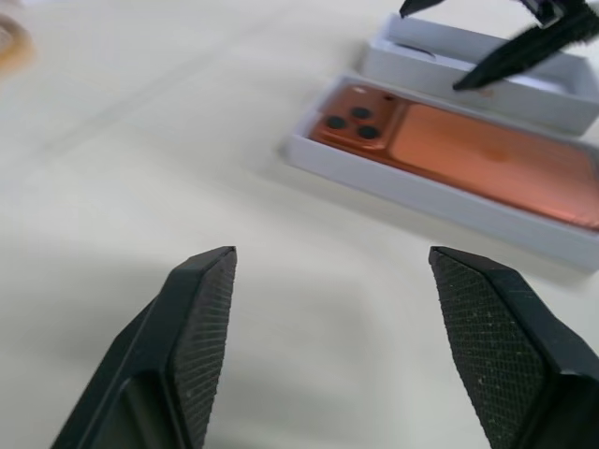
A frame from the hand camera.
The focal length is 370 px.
- Quick one: point <393, 24> or the phone at <468, 150>, which is farther out from the camera?
- point <393, 24>
- Which sits closer to the camera, point <361, 69> or point <464, 236>, in this frame?
- point <464, 236>
- Is point <573, 265> set back farther from the camera than point <492, 87>? (yes/no)
- no
